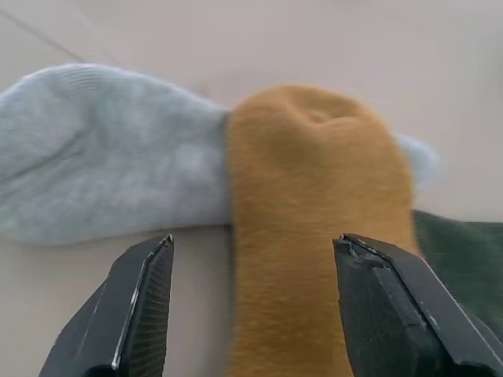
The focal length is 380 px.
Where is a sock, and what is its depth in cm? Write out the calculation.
Position in the image: (90, 152)
Edges: (94, 66), (97, 238)
Size in the image = sqrt((97 - 94)**2 + (238 - 66)**2) = 172 px
True size ~ 6.1 cm
Distance from the camera = focal length * true size / size in the image = 380 * 6.1 / 172 = 13.5 cm
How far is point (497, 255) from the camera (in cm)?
17.1
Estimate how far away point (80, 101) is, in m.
0.133
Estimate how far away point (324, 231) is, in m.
0.126
